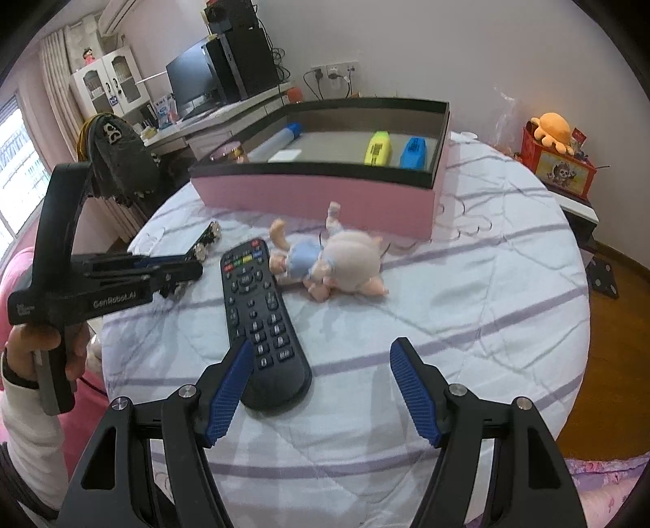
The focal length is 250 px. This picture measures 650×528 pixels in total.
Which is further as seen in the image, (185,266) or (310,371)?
(185,266)

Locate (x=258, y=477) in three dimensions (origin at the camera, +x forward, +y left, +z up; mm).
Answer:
(99, 33, -105)

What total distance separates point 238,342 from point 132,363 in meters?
0.144

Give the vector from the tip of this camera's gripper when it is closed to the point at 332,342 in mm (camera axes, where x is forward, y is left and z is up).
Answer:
(17, -6, -2)

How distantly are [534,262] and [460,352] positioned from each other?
10.4 centimetres

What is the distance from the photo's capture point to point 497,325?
125mm

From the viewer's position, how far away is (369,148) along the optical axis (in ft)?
0.853

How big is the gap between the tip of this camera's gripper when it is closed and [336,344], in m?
0.018

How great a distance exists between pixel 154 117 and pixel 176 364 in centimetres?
241.3

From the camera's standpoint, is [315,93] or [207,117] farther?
[315,93]

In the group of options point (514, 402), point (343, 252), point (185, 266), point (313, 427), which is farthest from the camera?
point (185, 266)

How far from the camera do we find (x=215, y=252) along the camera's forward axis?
22.8cm

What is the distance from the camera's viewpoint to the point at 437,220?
0.191 meters

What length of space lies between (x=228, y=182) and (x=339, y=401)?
0.771 feet

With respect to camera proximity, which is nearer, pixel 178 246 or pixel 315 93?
pixel 178 246

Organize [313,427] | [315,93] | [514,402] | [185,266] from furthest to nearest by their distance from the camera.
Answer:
[315,93]
[185,266]
[313,427]
[514,402]

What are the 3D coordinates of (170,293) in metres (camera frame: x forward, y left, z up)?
(0.202, 0.139, -0.013)

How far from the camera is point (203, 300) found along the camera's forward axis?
0.630 ft

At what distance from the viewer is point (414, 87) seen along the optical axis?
0.802 meters

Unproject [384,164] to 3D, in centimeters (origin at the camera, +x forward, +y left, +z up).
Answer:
(24.4, -6.8, 12.3)

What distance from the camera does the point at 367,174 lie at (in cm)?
16.5

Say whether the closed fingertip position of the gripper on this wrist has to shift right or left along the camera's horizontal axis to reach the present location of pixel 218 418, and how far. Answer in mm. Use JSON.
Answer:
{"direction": "left", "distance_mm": 35}

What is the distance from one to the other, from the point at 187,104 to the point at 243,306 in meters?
1.941

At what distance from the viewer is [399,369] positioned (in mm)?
103

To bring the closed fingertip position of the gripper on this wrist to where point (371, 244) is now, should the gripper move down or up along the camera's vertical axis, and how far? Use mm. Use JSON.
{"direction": "up", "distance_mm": 58}

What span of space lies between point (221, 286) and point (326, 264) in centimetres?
10.0

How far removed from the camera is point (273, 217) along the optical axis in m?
0.242
